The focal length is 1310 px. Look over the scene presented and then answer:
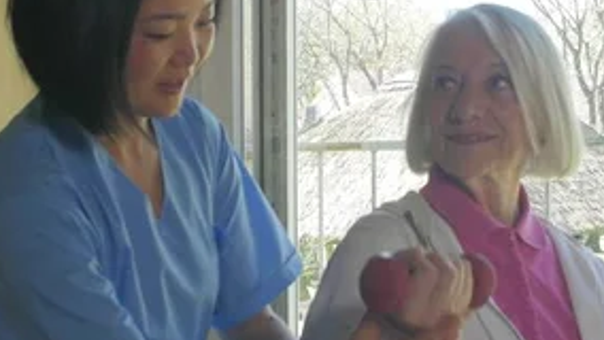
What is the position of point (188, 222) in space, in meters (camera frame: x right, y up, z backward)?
(-0.13, -0.06, -1.48)

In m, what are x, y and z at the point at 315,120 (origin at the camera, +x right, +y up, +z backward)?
(0.03, 0.11, -2.77)

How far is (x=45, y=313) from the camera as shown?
1271mm

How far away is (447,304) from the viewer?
43.2 inches

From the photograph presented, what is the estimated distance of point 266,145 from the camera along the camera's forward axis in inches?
108

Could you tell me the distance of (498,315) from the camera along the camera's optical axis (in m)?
1.41

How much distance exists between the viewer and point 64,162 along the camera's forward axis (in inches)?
53.1

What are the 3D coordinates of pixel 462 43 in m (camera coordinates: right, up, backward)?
(0.19, 0.15, -1.51)

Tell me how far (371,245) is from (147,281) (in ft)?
0.79

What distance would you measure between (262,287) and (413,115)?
0.28 meters

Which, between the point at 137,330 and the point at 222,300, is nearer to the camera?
the point at 137,330

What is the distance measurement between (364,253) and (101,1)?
0.38m

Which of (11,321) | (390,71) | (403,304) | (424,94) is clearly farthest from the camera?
(390,71)

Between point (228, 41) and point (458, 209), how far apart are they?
1.34 meters

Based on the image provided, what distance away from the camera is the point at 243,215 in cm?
160

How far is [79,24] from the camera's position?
1326 millimetres

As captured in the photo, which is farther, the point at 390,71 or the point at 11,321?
the point at 390,71

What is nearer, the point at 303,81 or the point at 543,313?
the point at 543,313

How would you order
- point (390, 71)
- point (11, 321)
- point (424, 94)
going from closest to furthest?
point (11, 321)
point (424, 94)
point (390, 71)

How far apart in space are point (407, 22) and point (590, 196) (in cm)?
51

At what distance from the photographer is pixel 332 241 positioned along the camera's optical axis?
2.84 meters

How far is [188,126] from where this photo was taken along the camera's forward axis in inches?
62.1

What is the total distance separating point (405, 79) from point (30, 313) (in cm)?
145
